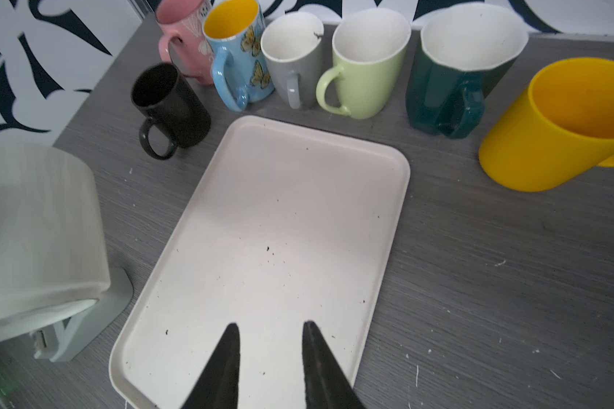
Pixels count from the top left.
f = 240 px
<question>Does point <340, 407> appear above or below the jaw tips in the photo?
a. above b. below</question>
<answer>b</answer>
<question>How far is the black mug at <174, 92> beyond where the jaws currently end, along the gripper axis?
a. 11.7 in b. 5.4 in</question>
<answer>a</answer>
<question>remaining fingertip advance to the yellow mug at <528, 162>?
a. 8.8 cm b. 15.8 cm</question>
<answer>b</answer>
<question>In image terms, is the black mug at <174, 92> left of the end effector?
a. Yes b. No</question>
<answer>a</answer>
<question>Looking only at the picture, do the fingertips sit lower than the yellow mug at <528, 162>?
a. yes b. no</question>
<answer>a</answer>
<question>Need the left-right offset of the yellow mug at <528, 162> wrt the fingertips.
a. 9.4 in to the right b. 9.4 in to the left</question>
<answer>a</answer>
